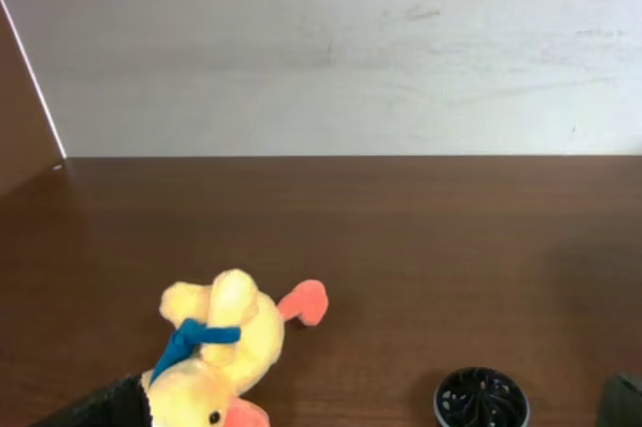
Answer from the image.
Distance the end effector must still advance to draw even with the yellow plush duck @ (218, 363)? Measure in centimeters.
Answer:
About 13.8 centimetres, forward only.
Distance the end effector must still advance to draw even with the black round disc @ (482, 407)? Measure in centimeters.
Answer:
About 12.4 centimetres, forward only.
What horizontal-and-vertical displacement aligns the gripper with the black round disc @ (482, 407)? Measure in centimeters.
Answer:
The offset is 5.9 centimetres to the right and 13.1 centimetres down.
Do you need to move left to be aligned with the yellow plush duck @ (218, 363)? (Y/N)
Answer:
Y
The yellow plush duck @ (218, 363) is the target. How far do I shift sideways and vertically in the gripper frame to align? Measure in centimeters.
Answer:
To center the yellow plush duck @ (218, 363) on the tool axis, the gripper moves 8.9 centimetres to the left and 11.2 centimetres down.
